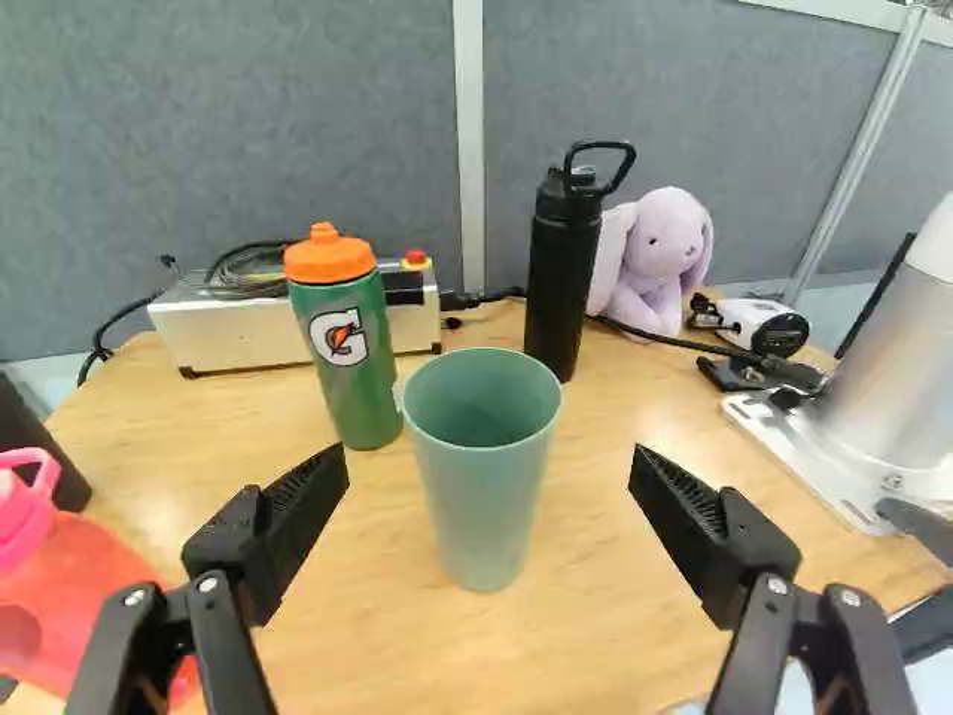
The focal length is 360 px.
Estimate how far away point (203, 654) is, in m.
0.085
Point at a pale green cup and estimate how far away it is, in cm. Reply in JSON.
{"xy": [483, 462], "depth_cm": 16.7}
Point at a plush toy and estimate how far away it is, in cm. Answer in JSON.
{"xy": [661, 255], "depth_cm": 48.5}
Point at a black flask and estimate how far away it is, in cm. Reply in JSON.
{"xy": [565, 267], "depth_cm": 37.3}
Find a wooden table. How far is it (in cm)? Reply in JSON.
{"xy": [381, 639], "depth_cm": 23.8}
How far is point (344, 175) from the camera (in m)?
0.555
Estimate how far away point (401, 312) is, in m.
0.472
